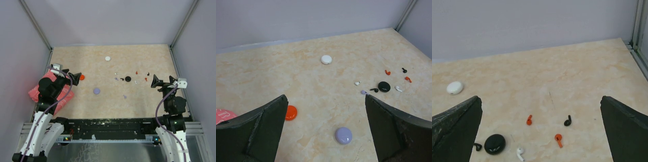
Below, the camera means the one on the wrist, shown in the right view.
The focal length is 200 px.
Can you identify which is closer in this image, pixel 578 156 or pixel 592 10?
pixel 578 156

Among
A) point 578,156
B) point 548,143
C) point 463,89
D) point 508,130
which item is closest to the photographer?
point 578,156

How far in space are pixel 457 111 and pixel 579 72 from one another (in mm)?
540

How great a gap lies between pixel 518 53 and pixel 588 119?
38.5cm

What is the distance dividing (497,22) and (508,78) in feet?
0.66

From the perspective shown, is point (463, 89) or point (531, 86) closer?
point (531, 86)

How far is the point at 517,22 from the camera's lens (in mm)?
699

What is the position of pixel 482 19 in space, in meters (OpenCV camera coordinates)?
(-0.199, -0.210, 0.693)

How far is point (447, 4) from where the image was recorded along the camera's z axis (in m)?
0.66

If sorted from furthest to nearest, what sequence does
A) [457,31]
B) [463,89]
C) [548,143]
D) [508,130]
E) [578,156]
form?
[457,31]
[463,89]
[508,130]
[548,143]
[578,156]

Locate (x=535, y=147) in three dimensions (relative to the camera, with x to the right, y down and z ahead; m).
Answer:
(-0.009, 0.149, 0.463)

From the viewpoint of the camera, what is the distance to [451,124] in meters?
0.10

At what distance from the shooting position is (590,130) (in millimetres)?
470

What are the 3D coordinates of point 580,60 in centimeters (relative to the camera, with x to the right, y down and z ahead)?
(13.4, -6.6, 66.3)

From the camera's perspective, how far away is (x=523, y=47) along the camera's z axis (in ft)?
2.51

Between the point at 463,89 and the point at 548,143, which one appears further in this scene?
the point at 463,89

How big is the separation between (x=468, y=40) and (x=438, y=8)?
141 mm

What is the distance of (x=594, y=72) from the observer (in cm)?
61.2

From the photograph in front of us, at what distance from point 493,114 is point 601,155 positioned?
293 mm

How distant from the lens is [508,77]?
661 millimetres

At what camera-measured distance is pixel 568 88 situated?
58.3 centimetres

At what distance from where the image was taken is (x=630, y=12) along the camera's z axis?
671 mm

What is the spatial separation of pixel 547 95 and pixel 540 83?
0.06 metres
